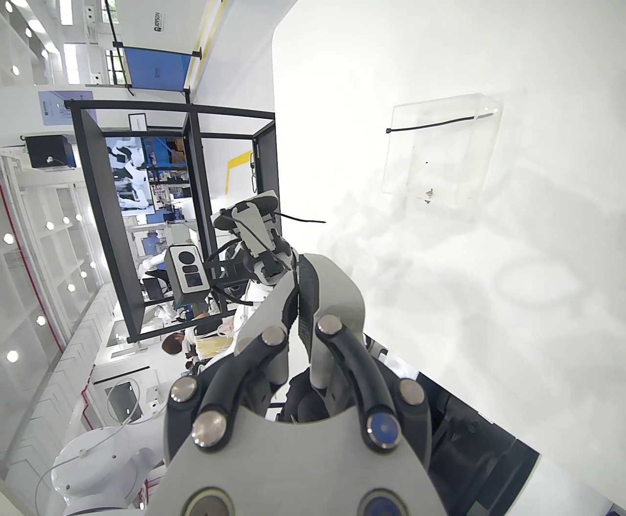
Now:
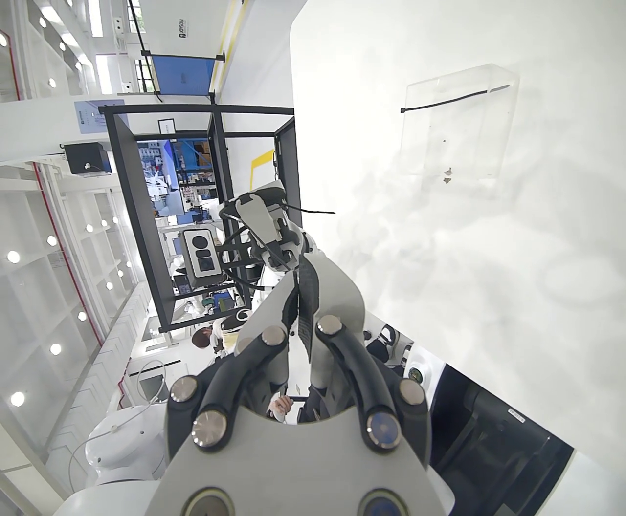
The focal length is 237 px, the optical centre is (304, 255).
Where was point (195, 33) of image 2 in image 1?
[171, 28]
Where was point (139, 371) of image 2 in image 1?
[104, 378]
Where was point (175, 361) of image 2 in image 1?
[143, 368]
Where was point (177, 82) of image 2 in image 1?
[151, 76]
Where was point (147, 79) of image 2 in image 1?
[118, 71]
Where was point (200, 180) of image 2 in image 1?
[172, 178]
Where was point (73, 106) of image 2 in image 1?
[36, 96]
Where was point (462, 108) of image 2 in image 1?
[445, 132]
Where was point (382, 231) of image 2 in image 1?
[363, 244]
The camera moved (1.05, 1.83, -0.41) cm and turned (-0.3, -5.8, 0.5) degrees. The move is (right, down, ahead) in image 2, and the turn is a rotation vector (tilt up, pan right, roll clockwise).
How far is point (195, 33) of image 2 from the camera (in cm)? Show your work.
In image 1: (171, 28)
Lens distortion: too large to triangulate
Depth: about 232.2 cm
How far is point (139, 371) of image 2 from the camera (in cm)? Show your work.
In image 1: (104, 378)
Lens distortion: too large to triangulate
Depth: about 424.8 cm
